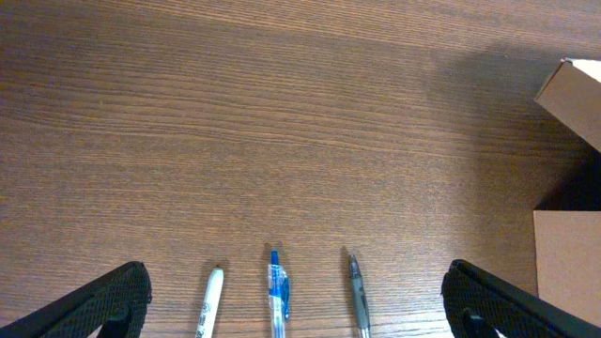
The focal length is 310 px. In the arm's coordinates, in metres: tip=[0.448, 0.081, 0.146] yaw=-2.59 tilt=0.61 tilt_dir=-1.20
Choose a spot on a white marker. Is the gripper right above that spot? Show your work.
White marker: at (216, 278)
Going straight down, the gripper lands at: (276, 238)
Error right in the image ≈ -0.045 m
Error up in the image ≈ -0.030 m
Image right, in the arm's axes = (cos(yaw), sin(yaw)) = (cos(-2.59), sin(-2.59)) = (-0.852, -0.524)
Image up, in the arm's axes = (-sin(yaw), cos(yaw)) = (0.524, -0.852)
Move = error right × image right + error up × image up = -0.045 × (-0.852, -0.524) + (-0.030) × (0.524, -0.852) = (0.023, 0.049) m
New position = tip + move = (0.448, 0.081) + (0.023, 0.049) = (0.471, 0.130) m
Distance to move = √(0.023² + 0.049²) = 0.054 m
Lined up (within 0.02 m)? 0.054 ≥ 0.02, so no
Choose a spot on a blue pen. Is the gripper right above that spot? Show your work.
Blue pen: at (276, 272)
Going straight down, the gripper lands at: (276, 238)
Error right in the image ≈ 0.000 m
Error up in the image ≈ -0.026 m
Image right, in the arm's axes = (cos(yaw), sin(yaw)) = (cos(-2.59), sin(-2.59)) = (-0.852, -0.524)
Image up, in the arm's axes = (-sin(yaw), cos(yaw)) = (0.524, -0.852)
Move = error right × image right + error up × image up = 0.000 × (-0.852, -0.524) + (-0.026) × (0.524, -0.852) = (-0.014, 0.022) m
New position = tip + move = (0.448, 0.081) + (-0.014, 0.022) = (0.434, 0.103) m
Distance to move = √((-0.014)² + 0.022²) = 0.026 m
Lined up (within 0.02 m)? 0.026 ≥ 0.02, so no
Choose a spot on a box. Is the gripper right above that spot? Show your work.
Box: at (568, 214)
Going straight down, the gripper lands at: (276, 238)
Error right in the image ≈ 0.240 m
Error up in the image ≈ 0.019 m
Image right, in the arm's axes = (cos(yaw), sin(yaw)) = (cos(-2.59), sin(-2.59)) = (-0.852, -0.524)
Image up, in the arm's axes = (-sin(yaw), cos(yaw)) = (0.524, -0.852)
Move = error right × image right + error up × image up = 0.240 × (-0.852, -0.524) + 0.019 × (0.524, -0.852) = (-0.195, -0.142) m
New position = tip + move = (0.448, 0.081) + (-0.195, -0.142) = (0.253, -0.061) m
Distance to move = √((-0.195)² + (-0.142)²) = 0.241 m
Lined up (within 0.02 m)? 0.241 ≥ 0.02, so no
